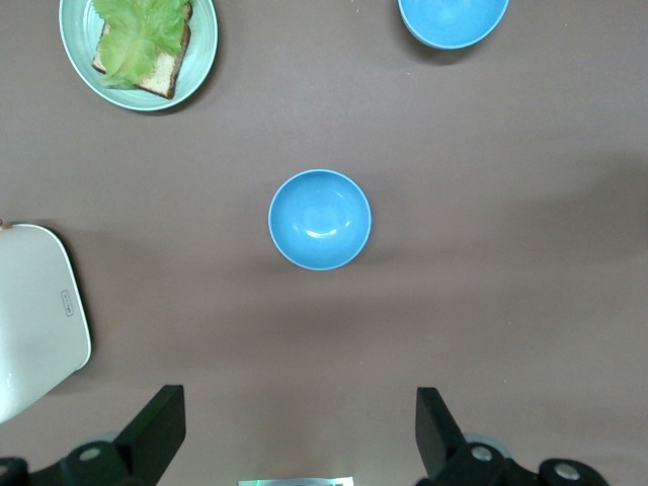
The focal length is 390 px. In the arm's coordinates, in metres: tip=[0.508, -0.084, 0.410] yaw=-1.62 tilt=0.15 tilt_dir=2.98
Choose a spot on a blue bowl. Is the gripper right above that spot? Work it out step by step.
Blue bowl: pixel (320, 213)
Where the gripper would land: (324, 225)
Error right in the picture ≈ -0.005 m
Error up in the picture ≈ 0.018 m
Picture right, in the arm's axes = (cos(yaw), sin(yaw)) = (cos(-1.62), sin(-1.62)) = (-0.049, -0.999)
Picture up, in the arm's axes = (-sin(yaw), cos(yaw)) = (0.999, -0.049)
Move = error right × picture right + error up × picture up = -0.005 × (-0.049, -0.999) + 0.018 × (0.999, -0.049) = (0.018, 0.004) m
Target = tip + move = (0.508, -0.084) + (0.018, 0.004) = (0.526, -0.080) m
Distance to move = √(0.018² + 0.004²) = 0.018 m
Lined up (within 0.02 m)? 0.018 < 0.02, so yes
